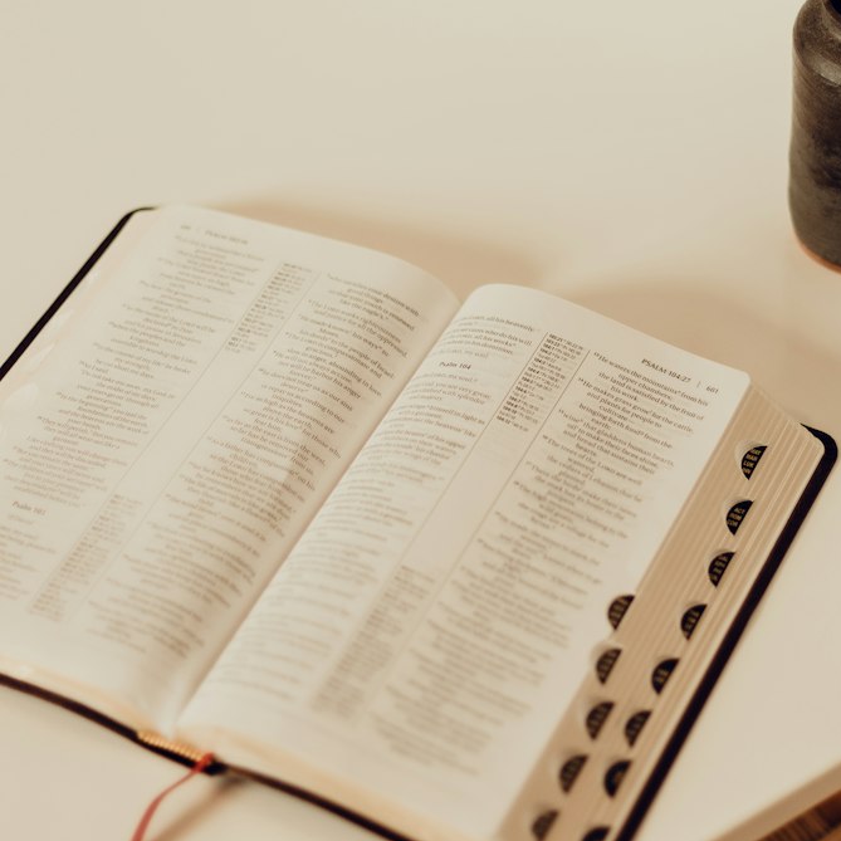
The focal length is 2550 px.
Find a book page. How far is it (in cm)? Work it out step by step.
Pixel: (472, 557)
Opposite edges: (308, 783), (646, 337)
Size in the image = √((646 - 308)² + (783 - 337)²) = 560 px
Physical size ≈ 21.2 cm
Depth = focal length × physical size / size in the image = 2550 × 21.2 / 560 = 96.5 cm
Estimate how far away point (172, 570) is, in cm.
97.0
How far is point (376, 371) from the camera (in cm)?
104.2
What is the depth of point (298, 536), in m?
0.995
